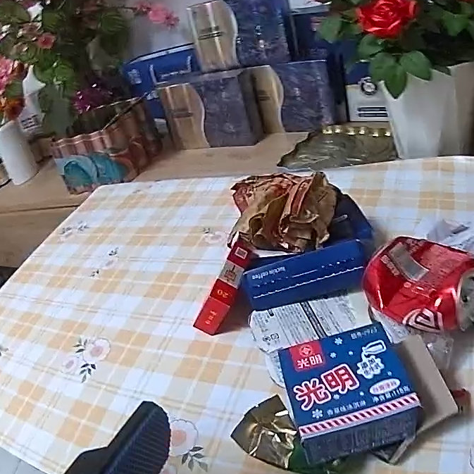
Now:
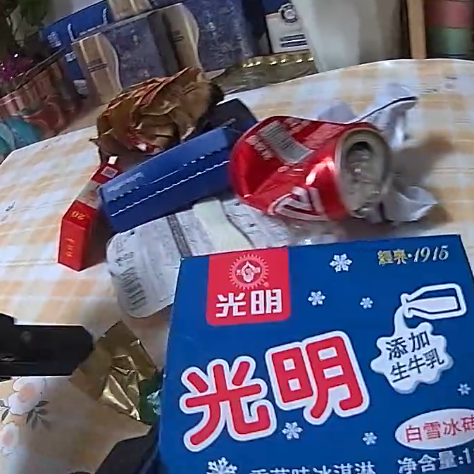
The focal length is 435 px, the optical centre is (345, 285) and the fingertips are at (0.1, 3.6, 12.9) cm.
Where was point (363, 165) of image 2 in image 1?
[471, 293]
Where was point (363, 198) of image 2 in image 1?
[466, 316]
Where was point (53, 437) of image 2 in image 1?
out of view
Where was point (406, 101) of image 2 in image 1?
out of view
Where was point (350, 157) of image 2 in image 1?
[464, 289]
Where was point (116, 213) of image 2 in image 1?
[258, 297]
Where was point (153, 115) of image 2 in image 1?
[298, 222]
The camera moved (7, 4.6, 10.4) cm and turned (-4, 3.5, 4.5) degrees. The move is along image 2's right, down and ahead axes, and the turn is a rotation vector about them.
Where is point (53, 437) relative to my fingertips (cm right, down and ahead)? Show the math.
Same point in image 1: out of view, so can't triangulate
Estimated depth ~ 21.8 cm
Right of the camera ~ -18.5 cm
Down from the camera ~ 9.6 cm
From the fingertips = (right, down, depth) - fingertips = (-18.5, 9.6, 21.8) - (0.1, 3.6, 12.9) = (-18.6, 6.0, 8.9) cm
Between the fingers? no
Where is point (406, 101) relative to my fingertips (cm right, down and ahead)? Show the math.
Same point in image 1: out of view, so can't triangulate
Estimated depth ~ 31.0 cm
Right of the camera ~ 4.7 cm
Down from the camera ~ -14.1 cm
From the fingertips = (right, down, depth) - fingertips = (4.7, -14.1, 31.0) - (0.1, 3.6, 12.9) = (4.6, -17.7, 18.1) cm
Between the fingers? no
